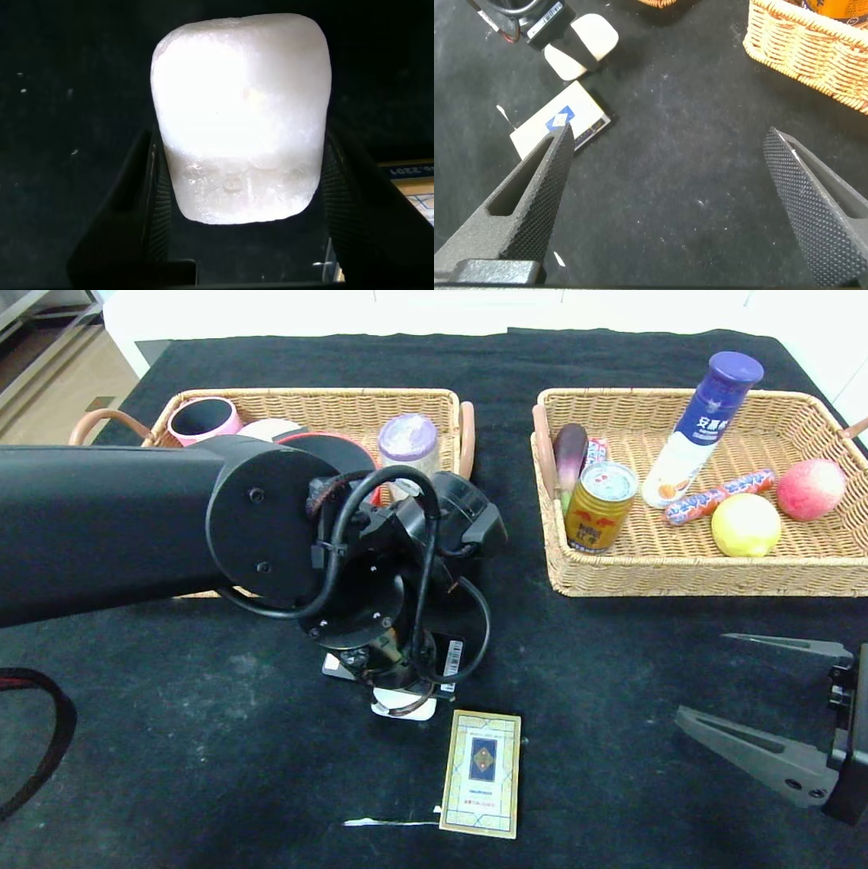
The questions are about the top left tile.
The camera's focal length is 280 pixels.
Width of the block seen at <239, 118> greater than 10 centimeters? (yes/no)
No.
